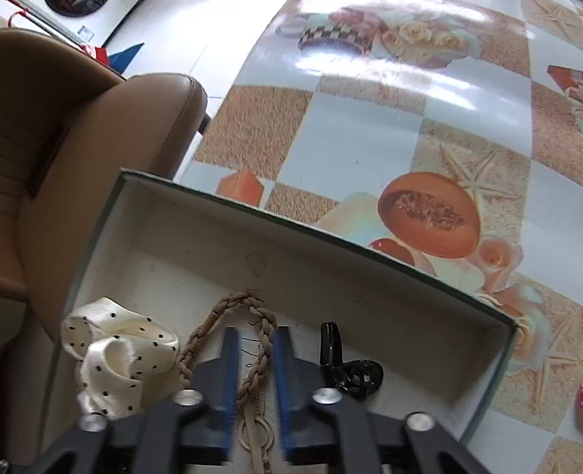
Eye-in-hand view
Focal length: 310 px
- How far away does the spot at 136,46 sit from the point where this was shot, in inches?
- I'd say 50.6 in.
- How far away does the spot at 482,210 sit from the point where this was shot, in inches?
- I'd say 5.2 in.
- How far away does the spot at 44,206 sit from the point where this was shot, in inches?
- I'd say 17.6 in.
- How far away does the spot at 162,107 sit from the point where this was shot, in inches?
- I'd say 16.0 in.
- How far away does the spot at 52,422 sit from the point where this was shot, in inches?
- I'd say 5.7 in.
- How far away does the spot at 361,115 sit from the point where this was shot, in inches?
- I'd say 6.4 in.
